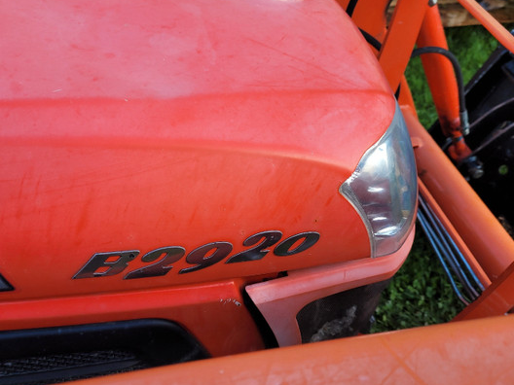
Question: How far into the scene is the black rubber hose at 458,79, counting from the camera? No need to be exact.
Answer: 1.7 metres

